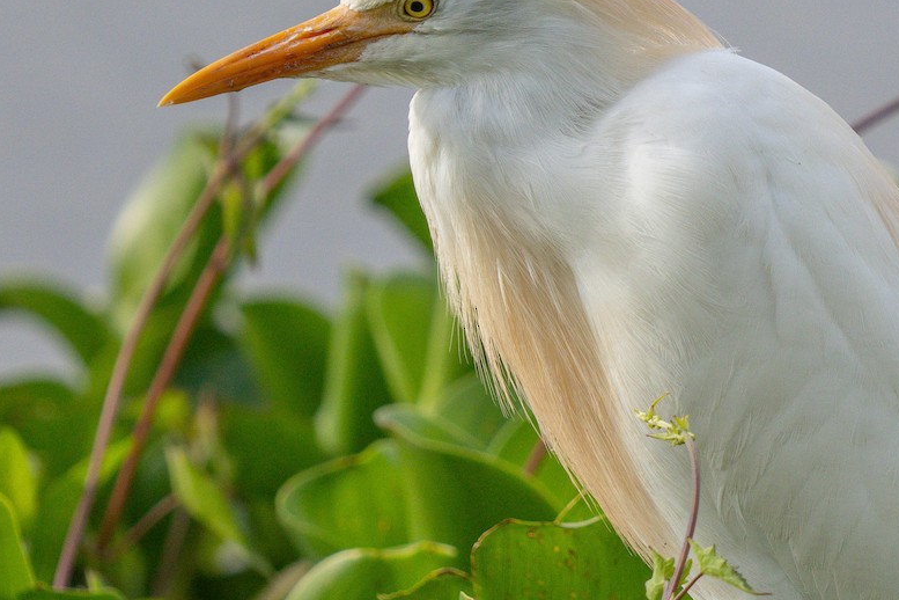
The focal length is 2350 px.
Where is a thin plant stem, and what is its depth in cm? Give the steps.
Location: (196, 313)
Opposite edges: (96, 546), (354, 87)
Size in the image = √((354 - 96)² + (546 - 87)²) = 527 px
Physical size ≈ 18.9 cm
Distance from the camera = focal length · physical size / size in the image = 2350 · 18.9 / 527 = 84.3 cm
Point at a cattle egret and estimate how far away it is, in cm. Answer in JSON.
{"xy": [756, 345], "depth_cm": 65.5}
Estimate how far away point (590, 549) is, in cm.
69.1
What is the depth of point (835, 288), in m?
0.658
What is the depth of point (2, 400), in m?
0.997
